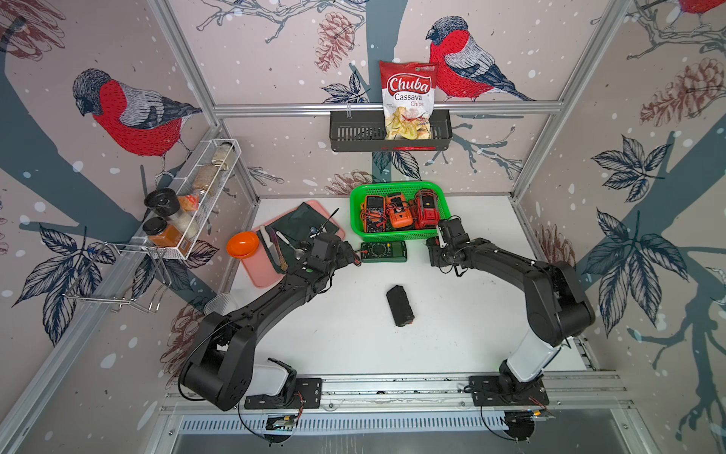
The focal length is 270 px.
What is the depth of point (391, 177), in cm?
122.5
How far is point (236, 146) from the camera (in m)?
0.928
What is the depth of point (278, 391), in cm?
63.1
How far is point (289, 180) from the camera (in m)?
1.225
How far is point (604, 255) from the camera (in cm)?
81.1
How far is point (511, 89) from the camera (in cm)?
93.8
